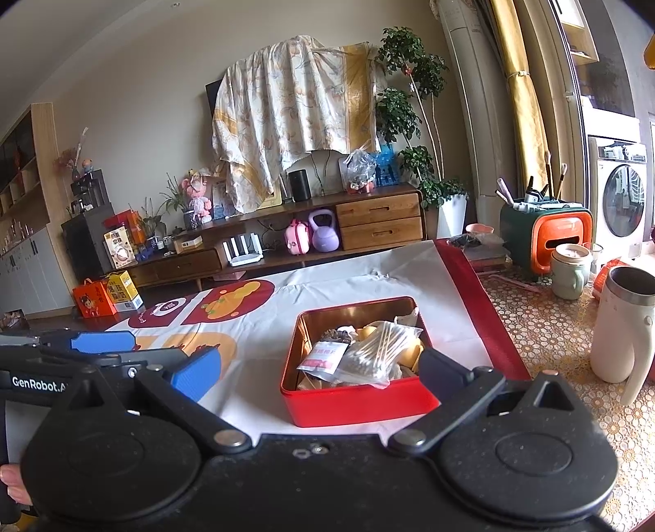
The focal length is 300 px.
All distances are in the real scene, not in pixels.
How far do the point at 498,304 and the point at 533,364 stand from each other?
6.78 inches

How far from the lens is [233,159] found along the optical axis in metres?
1.874

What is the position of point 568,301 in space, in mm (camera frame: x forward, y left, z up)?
(424, -456, -42)

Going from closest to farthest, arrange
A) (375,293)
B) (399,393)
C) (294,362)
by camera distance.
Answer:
1. (399,393)
2. (294,362)
3. (375,293)

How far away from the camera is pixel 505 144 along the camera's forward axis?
1.409 metres

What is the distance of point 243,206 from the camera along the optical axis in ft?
6.829

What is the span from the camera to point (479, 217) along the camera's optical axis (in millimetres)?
1742

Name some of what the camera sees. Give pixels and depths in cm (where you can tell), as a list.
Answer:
- wooden cabinet [380, 221]: 179.7 cm
- swab bag [375, 354]: 33.1 cm
- green cup [569, 269]: 40.2 cm
- white flask [617, 332]

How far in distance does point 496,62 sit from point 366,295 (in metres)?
1.654

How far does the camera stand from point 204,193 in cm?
213.8

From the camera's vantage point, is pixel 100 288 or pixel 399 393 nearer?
pixel 399 393

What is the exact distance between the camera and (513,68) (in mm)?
1086

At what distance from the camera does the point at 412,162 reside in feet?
5.776

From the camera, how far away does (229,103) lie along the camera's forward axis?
179.1 cm

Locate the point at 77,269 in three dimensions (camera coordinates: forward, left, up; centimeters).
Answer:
(220.7, 229.8, 8.9)

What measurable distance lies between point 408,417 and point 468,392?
0.285m

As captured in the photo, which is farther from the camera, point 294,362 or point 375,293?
point 375,293

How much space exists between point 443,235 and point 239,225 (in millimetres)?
1385
